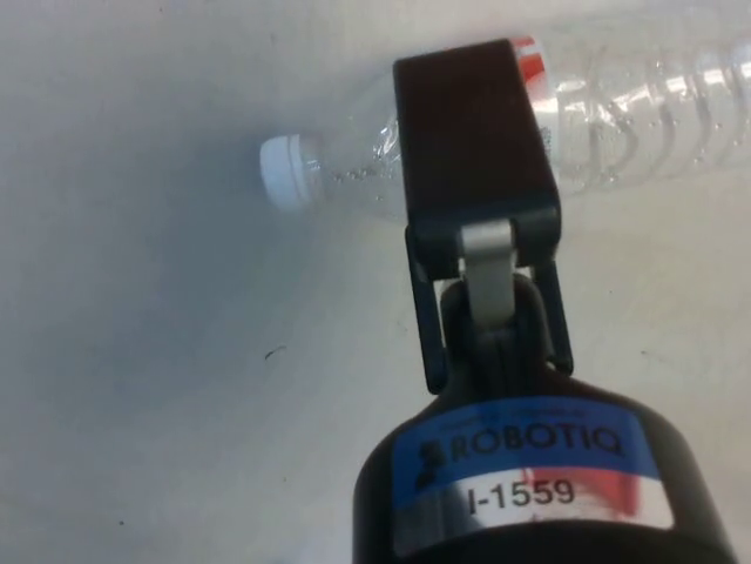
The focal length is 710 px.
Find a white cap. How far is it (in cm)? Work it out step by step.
Pixel: (283, 167)
Endpoints: (276, 138), (293, 210)
Size in the image = sqrt((293 - 276)^2 + (210 - 138)^2) = 74 px
Physical size ≈ 3.1 cm
Depth = focal length * physical size / size in the image = 710 * 3.1 / 74 = 29.7 cm
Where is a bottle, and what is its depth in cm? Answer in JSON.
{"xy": [640, 96], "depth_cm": 26.9}
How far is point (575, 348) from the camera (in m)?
0.437
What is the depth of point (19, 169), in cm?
34.0
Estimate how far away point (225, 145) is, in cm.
33.6
